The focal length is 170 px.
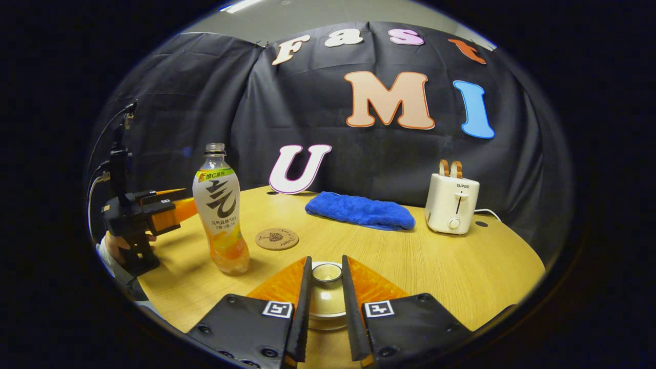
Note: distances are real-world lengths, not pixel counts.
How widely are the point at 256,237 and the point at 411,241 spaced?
1.222 ft

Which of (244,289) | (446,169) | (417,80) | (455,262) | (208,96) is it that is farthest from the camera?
(208,96)

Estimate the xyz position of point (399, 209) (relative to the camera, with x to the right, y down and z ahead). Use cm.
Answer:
(21.3, 7.4, 46.3)

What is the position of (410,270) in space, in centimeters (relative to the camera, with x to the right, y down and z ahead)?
(14.5, 16.7, 23.5)

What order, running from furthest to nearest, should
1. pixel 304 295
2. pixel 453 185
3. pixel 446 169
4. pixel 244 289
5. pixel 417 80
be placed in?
pixel 417 80 > pixel 446 169 > pixel 453 185 > pixel 244 289 > pixel 304 295

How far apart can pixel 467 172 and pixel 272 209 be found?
0.78 metres

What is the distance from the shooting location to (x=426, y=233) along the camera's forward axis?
381 mm

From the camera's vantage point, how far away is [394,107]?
22.62 inches

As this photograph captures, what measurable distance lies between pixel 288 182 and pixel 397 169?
49.1cm

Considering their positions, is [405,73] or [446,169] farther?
[405,73]

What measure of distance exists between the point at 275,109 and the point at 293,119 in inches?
6.17

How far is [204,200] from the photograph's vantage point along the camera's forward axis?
142 millimetres

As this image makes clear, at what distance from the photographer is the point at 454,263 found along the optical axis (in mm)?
227

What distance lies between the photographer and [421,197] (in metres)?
0.60

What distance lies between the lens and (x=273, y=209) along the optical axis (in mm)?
557

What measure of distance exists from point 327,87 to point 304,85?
0.15 meters

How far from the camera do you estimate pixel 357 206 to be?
1.678 feet

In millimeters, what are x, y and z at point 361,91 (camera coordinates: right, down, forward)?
(145, -493, 614)

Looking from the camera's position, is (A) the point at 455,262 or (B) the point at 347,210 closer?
(A) the point at 455,262

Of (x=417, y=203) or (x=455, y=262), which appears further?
(x=417, y=203)

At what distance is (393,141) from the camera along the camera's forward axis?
612 mm

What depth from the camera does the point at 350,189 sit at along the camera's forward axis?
0.73 m

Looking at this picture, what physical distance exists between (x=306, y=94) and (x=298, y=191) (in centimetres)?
57.7
